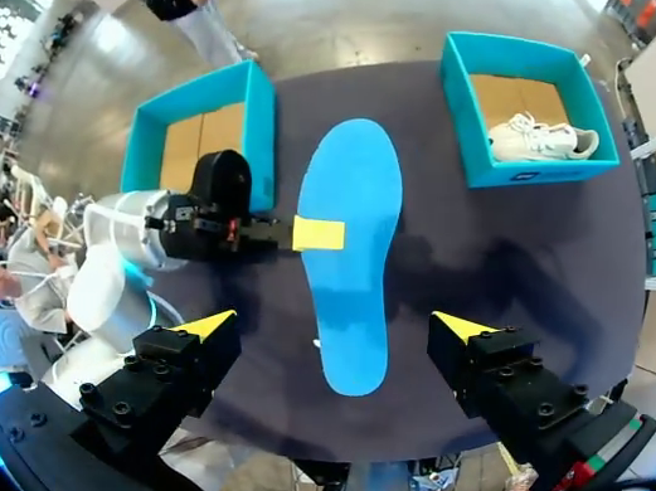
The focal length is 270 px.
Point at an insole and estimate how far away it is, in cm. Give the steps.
Pixel: (349, 200)
Opposite edges: (300, 252), (385, 260)
Size in pixels = sqrt((385 - 300)**2 + (260 - 252)**2) = 85 px
True size ~ 7.0 cm
Distance from the camera = focal length * true size / size in pixels = 270 * 7.0 / 85 = 22.2 cm
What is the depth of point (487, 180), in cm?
43.4
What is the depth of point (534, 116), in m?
0.48
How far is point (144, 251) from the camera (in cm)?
22.8
